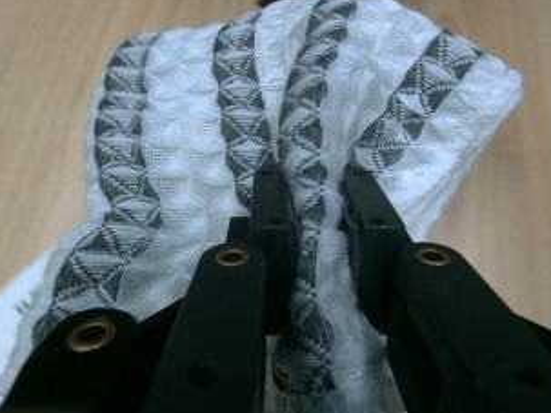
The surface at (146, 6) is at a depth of 17.2 cm.
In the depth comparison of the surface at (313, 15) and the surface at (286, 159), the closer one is the surface at (286, 159).
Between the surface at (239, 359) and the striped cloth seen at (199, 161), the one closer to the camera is the surface at (239, 359).
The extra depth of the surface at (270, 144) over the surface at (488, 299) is 5.5 cm.
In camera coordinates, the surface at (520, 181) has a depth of 13.4 cm.
